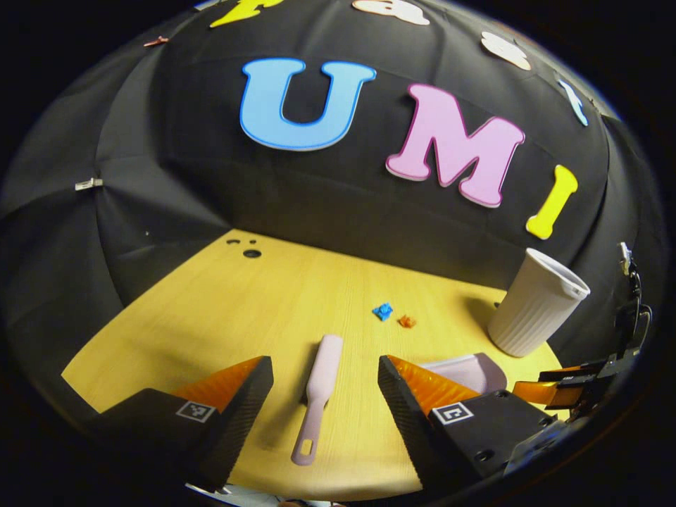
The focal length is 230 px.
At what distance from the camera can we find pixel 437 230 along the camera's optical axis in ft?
1.921

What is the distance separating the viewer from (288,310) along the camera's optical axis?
0.420 metres

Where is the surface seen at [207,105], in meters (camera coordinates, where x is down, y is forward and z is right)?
(-0.455, 0.400, -0.338)

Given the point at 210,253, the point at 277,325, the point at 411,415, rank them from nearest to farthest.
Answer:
the point at 411,415, the point at 277,325, the point at 210,253

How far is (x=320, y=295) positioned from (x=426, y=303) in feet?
0.911

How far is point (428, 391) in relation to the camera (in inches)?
3.86

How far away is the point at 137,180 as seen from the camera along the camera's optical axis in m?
0.433

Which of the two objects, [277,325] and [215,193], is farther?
[215,193]

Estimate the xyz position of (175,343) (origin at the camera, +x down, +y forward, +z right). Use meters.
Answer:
(0.164, 0.266, -0.259)

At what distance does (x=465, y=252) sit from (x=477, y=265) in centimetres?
8.3

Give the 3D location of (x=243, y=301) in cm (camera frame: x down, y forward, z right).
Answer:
(10.8, 41.4, -18.7)

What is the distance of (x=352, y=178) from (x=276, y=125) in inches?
9.45

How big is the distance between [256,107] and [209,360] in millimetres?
608

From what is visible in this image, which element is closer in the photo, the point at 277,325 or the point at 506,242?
the point at 277,325

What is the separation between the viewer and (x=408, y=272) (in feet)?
2.210

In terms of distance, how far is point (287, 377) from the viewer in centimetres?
27.9

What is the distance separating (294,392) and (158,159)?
0.766 meters

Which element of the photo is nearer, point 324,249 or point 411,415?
point 411,415

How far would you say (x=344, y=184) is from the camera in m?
0.535

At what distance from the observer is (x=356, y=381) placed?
298 mm

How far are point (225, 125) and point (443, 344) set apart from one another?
0.791 meters

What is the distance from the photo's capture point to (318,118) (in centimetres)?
43.2

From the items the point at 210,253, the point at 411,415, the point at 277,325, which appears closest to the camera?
the point at 411,415
